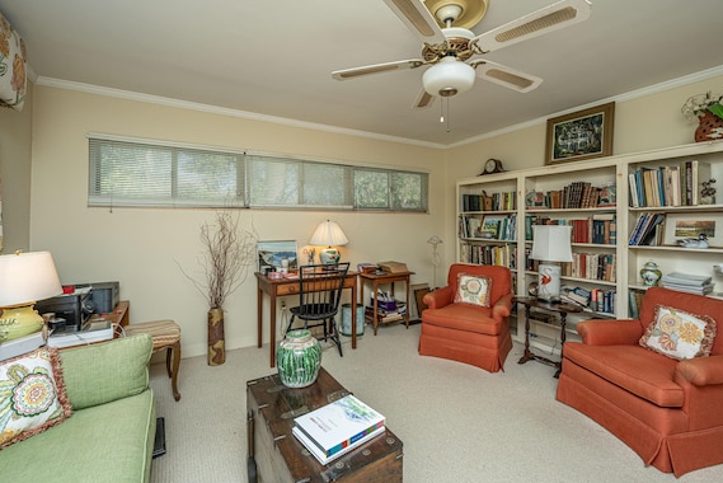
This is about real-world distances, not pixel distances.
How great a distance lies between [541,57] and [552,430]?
2.40 metres

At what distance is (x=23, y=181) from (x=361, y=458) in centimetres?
303

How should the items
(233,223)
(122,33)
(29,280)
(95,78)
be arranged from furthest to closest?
1. (233,223)
2. (95,78)
3. (122,33)
4. (29,280)

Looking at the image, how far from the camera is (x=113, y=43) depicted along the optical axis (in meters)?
2.05

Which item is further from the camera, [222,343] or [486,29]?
[222,343]

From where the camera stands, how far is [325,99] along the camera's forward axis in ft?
9.60

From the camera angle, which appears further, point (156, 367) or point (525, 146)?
point (525, 146)

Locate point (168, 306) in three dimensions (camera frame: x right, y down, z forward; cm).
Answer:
(-177, 59, 304)

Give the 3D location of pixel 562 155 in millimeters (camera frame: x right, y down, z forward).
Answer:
(1994, -856, 3186)

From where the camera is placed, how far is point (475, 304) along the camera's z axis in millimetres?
3208

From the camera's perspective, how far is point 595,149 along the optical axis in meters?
2.94

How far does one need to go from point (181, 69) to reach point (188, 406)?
7.88ft

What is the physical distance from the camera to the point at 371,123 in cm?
365

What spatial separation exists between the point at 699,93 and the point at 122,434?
161 inches

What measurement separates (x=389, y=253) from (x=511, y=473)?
2785mm

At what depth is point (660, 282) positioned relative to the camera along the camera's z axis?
2557 mm

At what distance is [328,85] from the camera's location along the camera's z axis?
2.62 meters

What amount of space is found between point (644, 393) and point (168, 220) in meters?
3.66

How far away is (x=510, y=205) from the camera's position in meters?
3.63

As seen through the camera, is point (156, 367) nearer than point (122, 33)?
No

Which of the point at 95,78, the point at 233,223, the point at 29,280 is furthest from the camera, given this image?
the point at 233,223

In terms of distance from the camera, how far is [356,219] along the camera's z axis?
397 centimetres

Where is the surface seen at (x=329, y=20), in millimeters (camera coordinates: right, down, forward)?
(-175, -1229, 1783)
